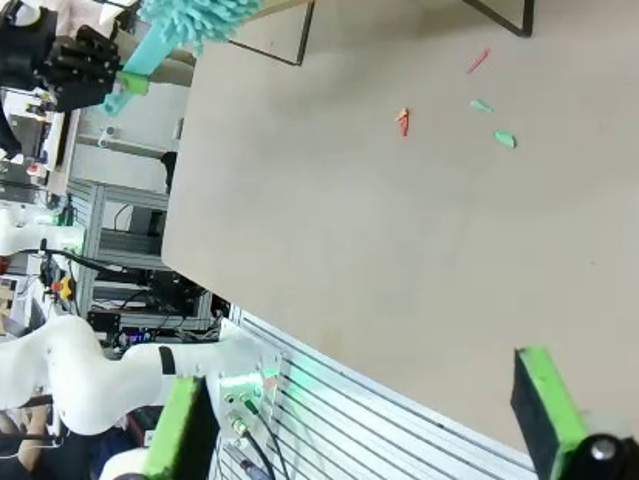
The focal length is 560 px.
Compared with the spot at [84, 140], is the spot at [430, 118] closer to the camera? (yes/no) yes
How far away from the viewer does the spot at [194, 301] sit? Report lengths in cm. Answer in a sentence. I'd say 271.1 cm.
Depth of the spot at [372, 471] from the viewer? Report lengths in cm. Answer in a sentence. The camera is 79.9 cm from the spot at [372, 471].
